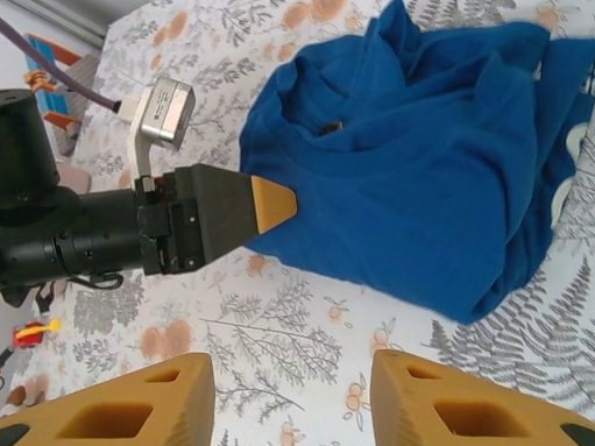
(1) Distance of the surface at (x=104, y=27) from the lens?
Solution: 798 mm
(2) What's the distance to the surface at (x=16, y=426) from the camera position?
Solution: 65 mm
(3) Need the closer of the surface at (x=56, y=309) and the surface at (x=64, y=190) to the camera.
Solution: the surface at (x=64, y=190)
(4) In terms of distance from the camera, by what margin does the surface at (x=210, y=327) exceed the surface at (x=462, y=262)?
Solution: 166 mm
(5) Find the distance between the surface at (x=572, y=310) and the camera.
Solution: 229 mm
